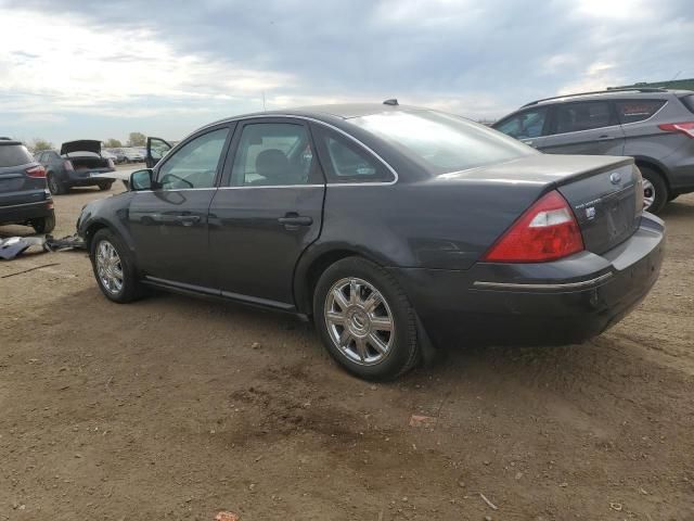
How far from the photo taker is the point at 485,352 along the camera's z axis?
3.67 meters

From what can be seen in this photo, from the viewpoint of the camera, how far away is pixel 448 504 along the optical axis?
2367 mm

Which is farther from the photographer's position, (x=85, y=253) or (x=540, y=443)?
(x=85, y=253)

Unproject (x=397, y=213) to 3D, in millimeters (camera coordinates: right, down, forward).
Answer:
(262, -245, 3053)

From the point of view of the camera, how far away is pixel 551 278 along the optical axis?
2648 millimetres

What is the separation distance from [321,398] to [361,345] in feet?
1.22

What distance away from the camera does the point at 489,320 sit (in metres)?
2.84

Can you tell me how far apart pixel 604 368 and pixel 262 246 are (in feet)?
7.11

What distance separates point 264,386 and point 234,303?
33.3 inches

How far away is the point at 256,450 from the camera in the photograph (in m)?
2.81

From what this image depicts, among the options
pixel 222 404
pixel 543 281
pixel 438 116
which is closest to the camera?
pixel 543 281

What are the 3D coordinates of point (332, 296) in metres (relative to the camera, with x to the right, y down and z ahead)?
(-0.09, 0.21, 3.42)

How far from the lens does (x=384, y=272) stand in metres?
3.13

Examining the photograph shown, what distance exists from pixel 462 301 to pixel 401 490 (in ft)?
3.04

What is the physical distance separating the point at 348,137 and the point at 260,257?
0.97 metres

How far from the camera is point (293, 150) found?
3725 millimetres

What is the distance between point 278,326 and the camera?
14.6ft

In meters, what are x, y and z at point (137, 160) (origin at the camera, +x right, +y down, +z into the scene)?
(-15.10, -7.22, 42.28)

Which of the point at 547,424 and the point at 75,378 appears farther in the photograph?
the point at 75,378

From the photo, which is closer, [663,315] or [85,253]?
[663,315]

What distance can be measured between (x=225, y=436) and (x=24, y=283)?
4.36m

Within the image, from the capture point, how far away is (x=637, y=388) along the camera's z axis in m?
3.14

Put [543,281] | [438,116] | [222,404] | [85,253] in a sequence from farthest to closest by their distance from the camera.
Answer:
1. [85,253]
2. [438,116]
3. [222,404]
4. [543,281]
